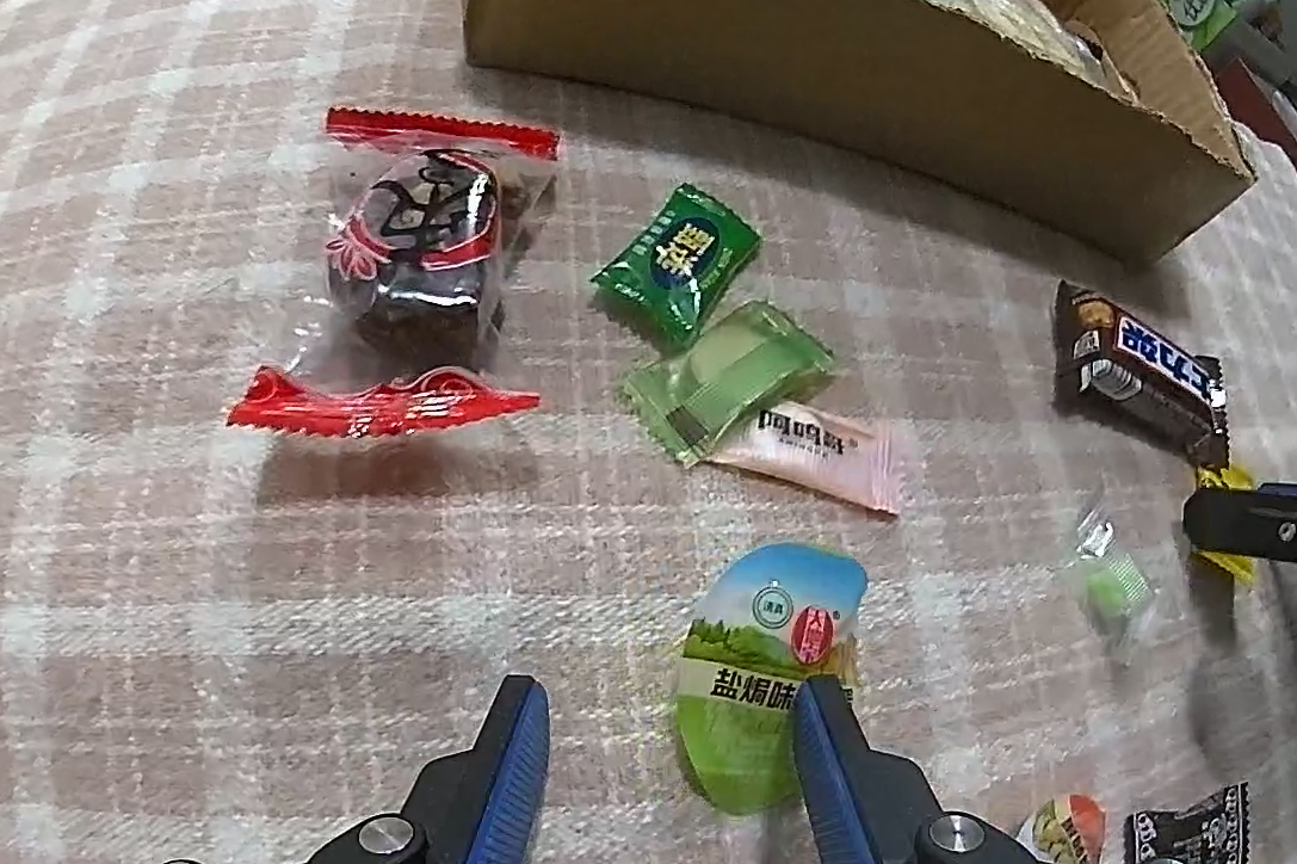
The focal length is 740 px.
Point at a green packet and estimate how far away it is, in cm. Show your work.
Location: (754, 356)
Endpoints: (702, 335), (751, 412)
Apparent span = √((751 − 702)² + (412 − 335)²) = 91 px
True span ≈ 2.0 cm
Depth = focal length × true span ÷ apparent span = 740 × 2.0 ÷ 91 = 16.3 cm
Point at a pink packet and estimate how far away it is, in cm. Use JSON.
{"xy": [788, 442], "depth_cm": 15.3}
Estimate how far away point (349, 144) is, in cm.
13.9
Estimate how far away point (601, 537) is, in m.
0.14
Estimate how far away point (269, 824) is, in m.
0.11
